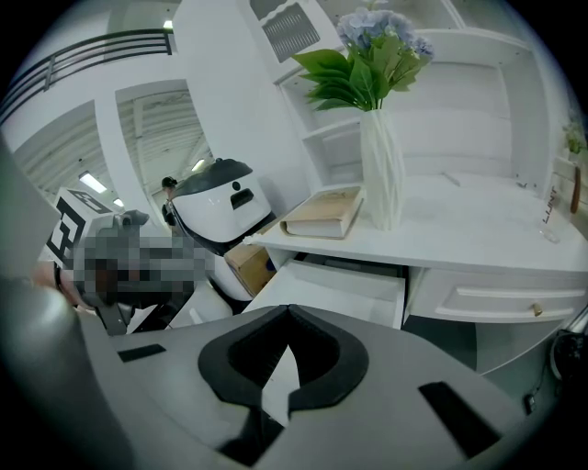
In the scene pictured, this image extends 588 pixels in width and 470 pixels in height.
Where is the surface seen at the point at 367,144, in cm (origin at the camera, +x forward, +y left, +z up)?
(18.4, -12.1, 14.6)

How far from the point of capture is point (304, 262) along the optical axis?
426 mm

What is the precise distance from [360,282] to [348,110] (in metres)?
0.737

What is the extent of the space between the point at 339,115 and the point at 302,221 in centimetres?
63.8

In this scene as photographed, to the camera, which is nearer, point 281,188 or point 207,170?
point 207,170

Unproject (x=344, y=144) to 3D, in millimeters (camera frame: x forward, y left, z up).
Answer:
(617, -270, 469)

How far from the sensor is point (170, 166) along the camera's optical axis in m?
2.947

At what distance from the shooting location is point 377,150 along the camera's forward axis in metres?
0.175

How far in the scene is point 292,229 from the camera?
0.336m

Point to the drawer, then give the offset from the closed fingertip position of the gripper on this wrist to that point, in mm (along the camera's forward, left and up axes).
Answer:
[340,288], offset (267, -144, -101)

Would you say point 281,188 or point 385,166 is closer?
point 385,166

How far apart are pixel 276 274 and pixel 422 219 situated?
16.03 inches

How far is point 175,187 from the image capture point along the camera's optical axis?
2.031 ft

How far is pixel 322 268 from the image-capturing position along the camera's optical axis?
1.249 ft

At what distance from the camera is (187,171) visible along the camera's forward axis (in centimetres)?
363.3

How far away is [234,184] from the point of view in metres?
0.709

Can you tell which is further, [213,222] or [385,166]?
[213,222]

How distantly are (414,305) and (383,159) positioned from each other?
0.938 feet
